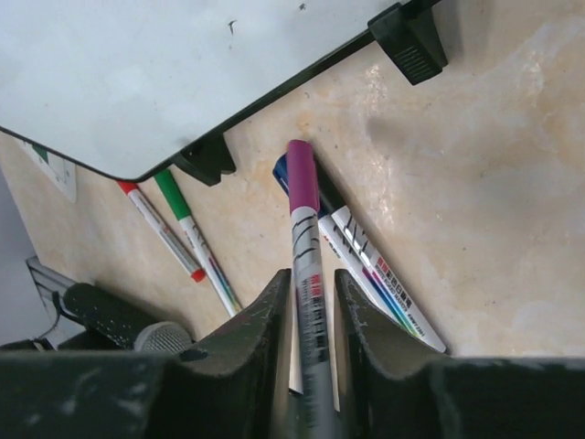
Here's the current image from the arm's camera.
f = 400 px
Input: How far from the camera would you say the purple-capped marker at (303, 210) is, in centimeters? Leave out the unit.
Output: 14.8
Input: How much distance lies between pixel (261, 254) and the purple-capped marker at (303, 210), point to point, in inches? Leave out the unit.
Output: 5.4
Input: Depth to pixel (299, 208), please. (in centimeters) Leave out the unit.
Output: 15.0
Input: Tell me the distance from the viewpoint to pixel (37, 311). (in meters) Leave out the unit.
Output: 0.728
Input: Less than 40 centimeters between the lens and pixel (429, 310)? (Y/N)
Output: Y
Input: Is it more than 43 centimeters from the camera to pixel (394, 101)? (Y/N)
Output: N
